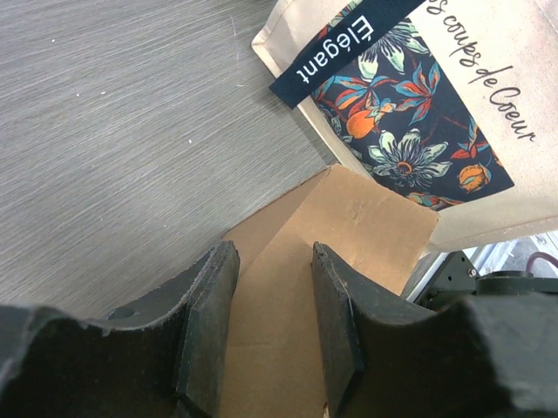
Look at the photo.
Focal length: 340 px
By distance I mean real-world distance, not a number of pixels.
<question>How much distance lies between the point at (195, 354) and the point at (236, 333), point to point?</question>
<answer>The segment joining the point at (195, 354) and the point at (236, 333) has a length of 53 millimetres.</answer>
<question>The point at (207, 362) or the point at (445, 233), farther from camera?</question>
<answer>Out of the point at (207, 362) and the point at (445, 233), the one further from the camera is the point at (445, 233).</answer>
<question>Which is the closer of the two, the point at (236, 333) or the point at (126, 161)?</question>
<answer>In the depth comparison of the point at (236, 333) and the point at (126, 161), the closer one is the point at (236, 333).</answer>
